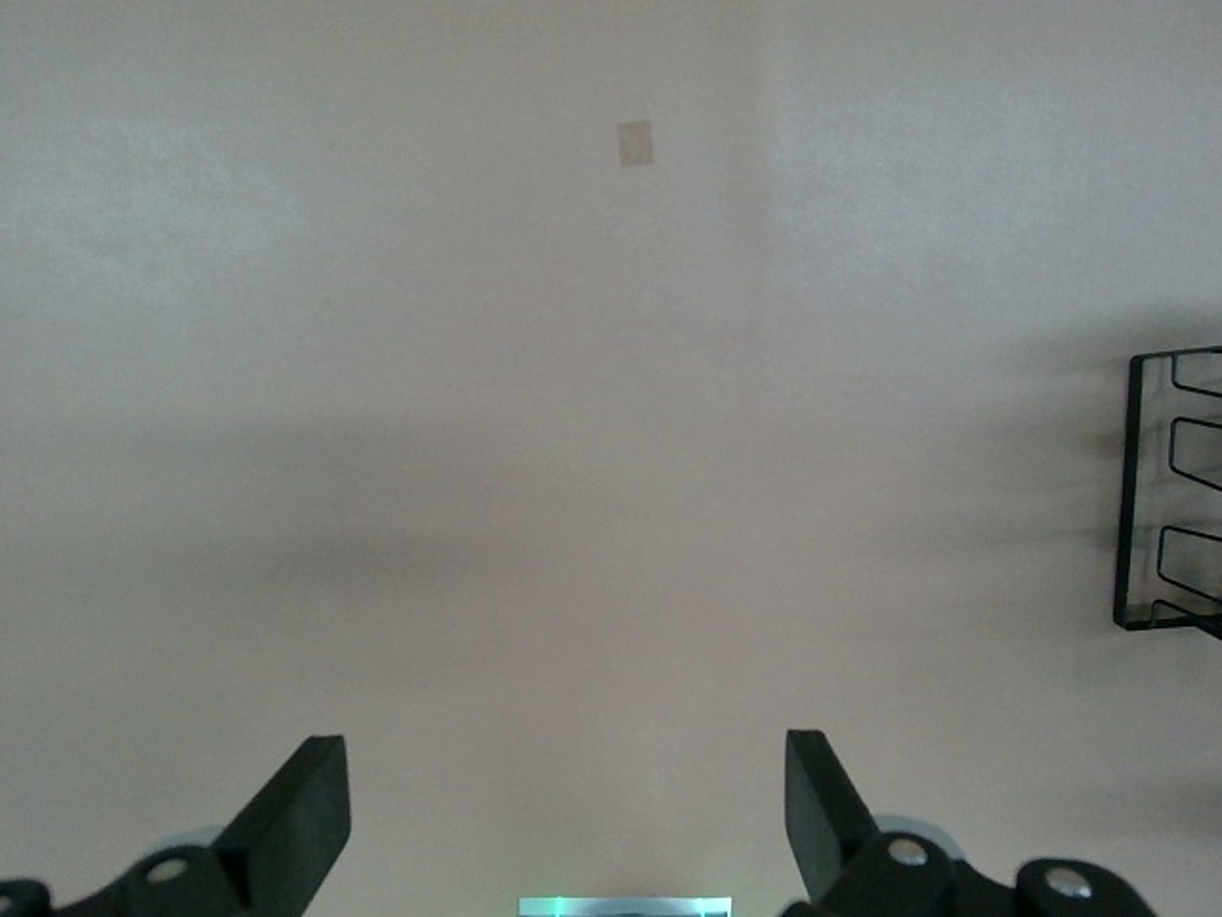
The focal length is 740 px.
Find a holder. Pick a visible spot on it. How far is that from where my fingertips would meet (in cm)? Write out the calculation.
Where the fingertips would meet: pixel (570, 746), depth ≈ 16.4 cm
Holder: pixel (1169, 497), depth ≈ 58.6 cm
Forward = object depth - fingertip depth = 58.6 - 16.4 = 42.2 cm
Right of the fingertips ≈ 45.2 cm
Down from the fingertips ≈ -3.8 cm
Straight-line distance = √(forward² + right² + down²) = √(42.2² + 45.2² + (-3.8)²) = 62.0 cm
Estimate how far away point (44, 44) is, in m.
0.509
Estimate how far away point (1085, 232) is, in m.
0.542
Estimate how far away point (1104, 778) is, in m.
0.642
